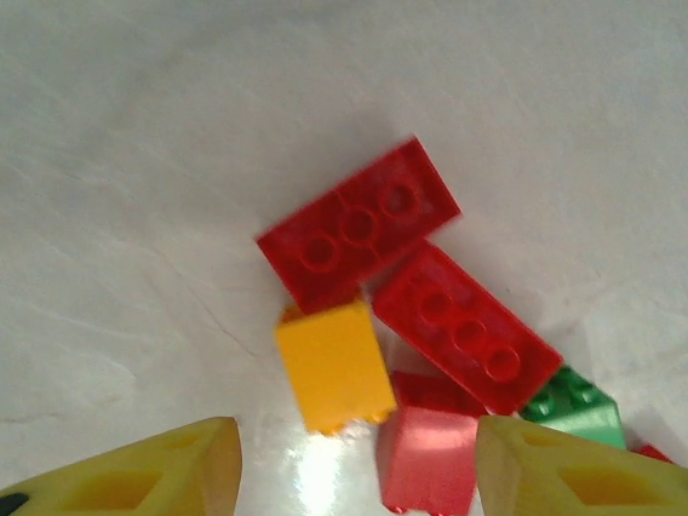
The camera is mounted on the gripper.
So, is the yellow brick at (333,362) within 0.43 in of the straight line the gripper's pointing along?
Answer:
Nope
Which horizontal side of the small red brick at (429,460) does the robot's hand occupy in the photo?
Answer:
left
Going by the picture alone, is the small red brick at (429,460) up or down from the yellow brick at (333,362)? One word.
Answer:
down
